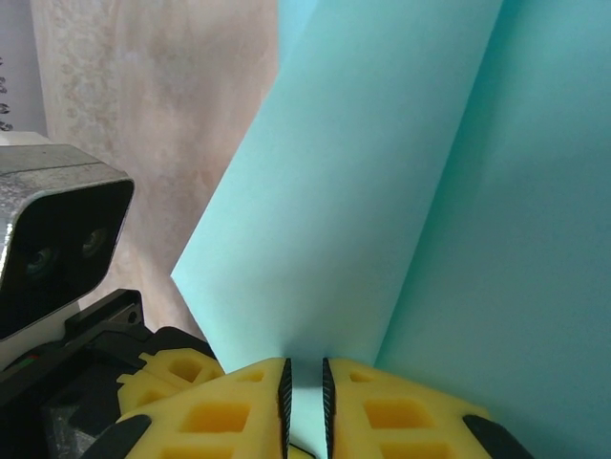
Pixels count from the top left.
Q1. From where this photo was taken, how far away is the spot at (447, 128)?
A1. That's 0.074 meters.

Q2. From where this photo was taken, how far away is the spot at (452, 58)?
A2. That's 0.070 meters.

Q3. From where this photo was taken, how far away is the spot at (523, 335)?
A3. That's 0.068 meters.

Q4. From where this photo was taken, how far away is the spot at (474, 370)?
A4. That's 0.076 meters.

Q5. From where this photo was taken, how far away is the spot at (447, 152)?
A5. That's 0.076 meters.

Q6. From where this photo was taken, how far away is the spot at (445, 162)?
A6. That's 0.077 meters.

